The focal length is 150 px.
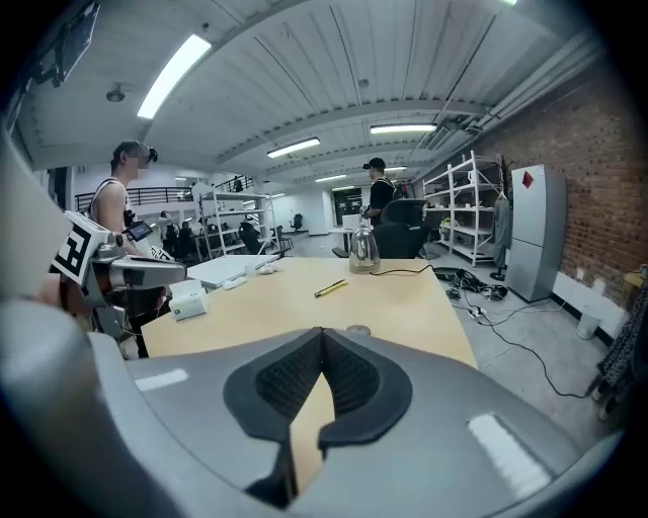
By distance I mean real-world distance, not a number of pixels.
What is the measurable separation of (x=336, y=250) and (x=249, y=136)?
308.2cm

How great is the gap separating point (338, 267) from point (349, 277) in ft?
0.527

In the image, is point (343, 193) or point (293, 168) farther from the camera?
point (343, 193)

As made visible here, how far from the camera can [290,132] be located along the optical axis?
237.6cm

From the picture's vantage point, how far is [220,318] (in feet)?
1.490

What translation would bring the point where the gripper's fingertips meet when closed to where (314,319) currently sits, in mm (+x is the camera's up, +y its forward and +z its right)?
(-141, 325, -21)

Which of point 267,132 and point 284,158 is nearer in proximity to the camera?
point 267,132

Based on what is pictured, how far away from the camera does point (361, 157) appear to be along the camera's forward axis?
169.57 inches

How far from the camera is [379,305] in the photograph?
1.503 ft

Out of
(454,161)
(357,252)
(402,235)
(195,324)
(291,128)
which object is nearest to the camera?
(195,324)

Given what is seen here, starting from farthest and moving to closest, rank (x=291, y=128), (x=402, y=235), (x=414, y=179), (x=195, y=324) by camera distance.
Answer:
(x=414, y=179) > (x=291, y=128) > (x=402, y=235) > (x=195, y=324)

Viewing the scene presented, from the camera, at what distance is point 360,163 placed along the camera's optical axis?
471.1cm

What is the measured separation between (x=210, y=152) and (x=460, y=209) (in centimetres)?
551.9

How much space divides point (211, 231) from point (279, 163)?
2.874m

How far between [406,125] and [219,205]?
3957 millimetres

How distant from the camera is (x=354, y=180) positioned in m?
4.860

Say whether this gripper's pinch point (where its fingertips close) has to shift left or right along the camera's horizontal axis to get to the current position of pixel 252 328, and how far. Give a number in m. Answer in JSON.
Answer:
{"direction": "left", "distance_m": 0.204}

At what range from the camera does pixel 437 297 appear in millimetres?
433

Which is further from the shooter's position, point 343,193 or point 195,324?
point 343,193

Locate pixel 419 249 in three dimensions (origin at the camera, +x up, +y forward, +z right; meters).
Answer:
(0.031, 1.026, 0.708)

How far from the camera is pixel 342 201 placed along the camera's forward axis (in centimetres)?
517.5

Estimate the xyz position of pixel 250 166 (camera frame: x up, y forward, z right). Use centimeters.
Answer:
(263.8, 400.4, -221.2)

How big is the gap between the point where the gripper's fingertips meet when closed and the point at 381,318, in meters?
0.359

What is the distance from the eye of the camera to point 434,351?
0.252 m

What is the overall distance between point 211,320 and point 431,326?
26.98 inches

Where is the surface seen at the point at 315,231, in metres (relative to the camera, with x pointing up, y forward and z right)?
(0.822, 5.531, -0.310)

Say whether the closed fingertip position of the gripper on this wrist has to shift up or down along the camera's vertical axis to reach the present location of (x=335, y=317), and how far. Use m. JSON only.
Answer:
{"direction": "down", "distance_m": 0.134}
